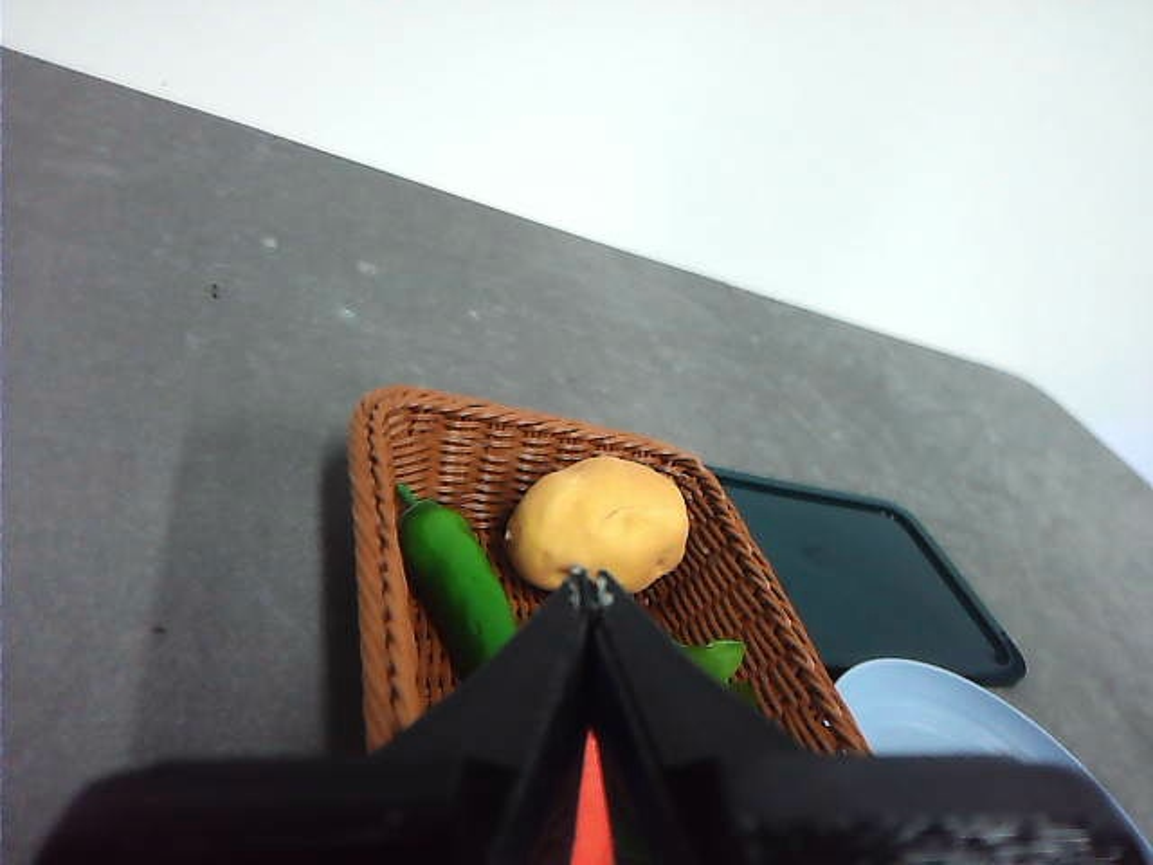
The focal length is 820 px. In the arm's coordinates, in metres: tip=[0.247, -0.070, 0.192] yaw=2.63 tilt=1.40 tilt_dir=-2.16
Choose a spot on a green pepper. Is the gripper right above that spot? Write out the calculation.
Green pepper: at (454, 577)
Where the gripper would land: below the image
Gap right in the image ≈ 0.003 m
Gap up in the image ≈ 0.151 m
Image right, in the arm's axes = (cos(yaw), sin(yaw)) = (cos(2.63), sin(2.63)) = (-0.872, 0.490)
Image up, in the arm's axes = (-sin(yaw), cos(yaw)) = (-0.490, -0.872)
Move = gap right × image right + gap up × image up = 0.003 × (-0.872, 0.490) + 0.151 × (-0.490, -0.872) = (-0.077, -0.130) m
Target = tip + move = (0.247, -0.070) + (-0.077, -0.130) = (0.170, -0.200) m
Distance to move = √((-0.077)² + (-0.130)²) = 0.151 m
Lined up (within 0.02 m)? 0.151 ≥ 0.02, so no
